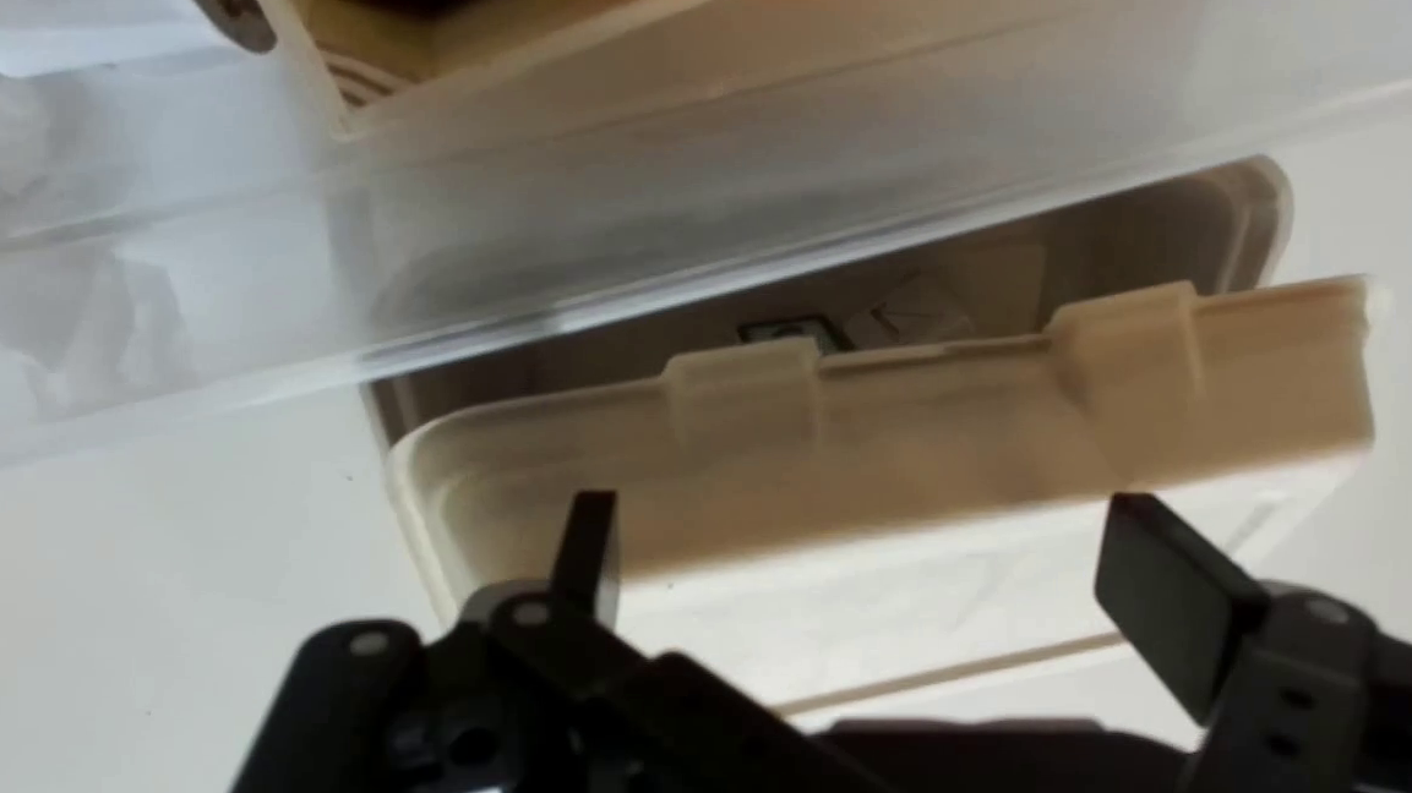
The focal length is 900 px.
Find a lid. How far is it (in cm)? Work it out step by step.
Pixel: (927, 468)
Endpoints: (421, 574), (1370, 438)
Apparent span = √((1370 - 421)² + (574 - 438)²) = 959 px
True span ≈ 20.4 cm
Depth = focal length · true span / apparent span = 900 · 20.4 / 959 = 19.1 cm
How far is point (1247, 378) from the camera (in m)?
0.191
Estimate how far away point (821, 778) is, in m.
0.078
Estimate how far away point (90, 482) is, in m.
0.260
